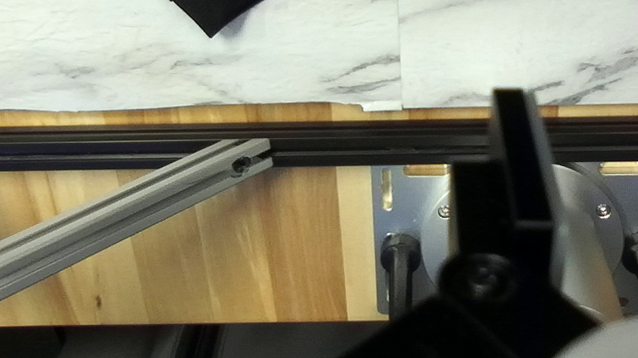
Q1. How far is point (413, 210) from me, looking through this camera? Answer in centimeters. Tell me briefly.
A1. The camera sees point (413, 210) at a depth of 54.2 centimeters.

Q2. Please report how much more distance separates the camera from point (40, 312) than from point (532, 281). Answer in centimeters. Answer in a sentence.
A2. Point (40, 312) is more remote from the camera than point (532, 281) by 52.4 centimeters.

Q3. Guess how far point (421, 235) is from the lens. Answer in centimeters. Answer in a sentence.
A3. The distance between the camera and point (421, 235) comes out to 55.2 centimeters.

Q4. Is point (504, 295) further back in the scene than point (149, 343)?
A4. No.

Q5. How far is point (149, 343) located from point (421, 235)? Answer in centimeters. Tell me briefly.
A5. From point (149, 343) to point (421, 235) it is 60.9 centimeters.

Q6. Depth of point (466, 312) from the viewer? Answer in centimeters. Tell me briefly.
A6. The camera sees point (466, 312) at a depth of 10.1 centimeters.

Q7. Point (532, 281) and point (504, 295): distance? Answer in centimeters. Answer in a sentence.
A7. The vector from point (532, 281) to point (504, 295) has a length of 0.4 centimeters.

